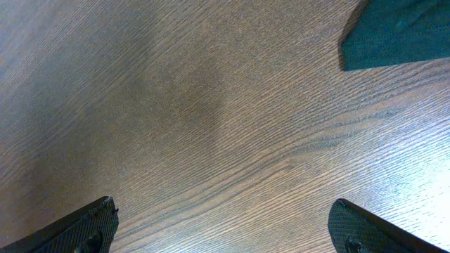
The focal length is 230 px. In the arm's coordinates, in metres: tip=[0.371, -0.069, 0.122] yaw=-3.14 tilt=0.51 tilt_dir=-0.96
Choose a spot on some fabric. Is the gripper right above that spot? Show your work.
Fabric: pixel (399, 35)
Where the gripper would land: (264, 159)
Error right in the image ≈ 0.106 m
Error up in the image ≈ 0.107 m
Image right, in the arm's axes = (cos(yaw), sin(yaw)) = (cos(-3.14), sin(-3.14)) = (-1.000, -0.002)
Image up, in the arm's axes = (-sin(yaw), cos(yaw)) = (0.002, -1.000)
Move = error right × image right + error up × image up = 0.106 × (-1.000, -0.002) + 0.107 × (0.002, -1.000) = (-0.106, -0.107) m
Target = tip + move = (0.371, -0.069) + (-0.106, -0.107) = (0.265, -0.176) m
Length of the move = √((-0.106)² + (-0.107)²) = 0.151 m
Lined up (within 0.02 m)? 0.151 ≥ 0.02, so no
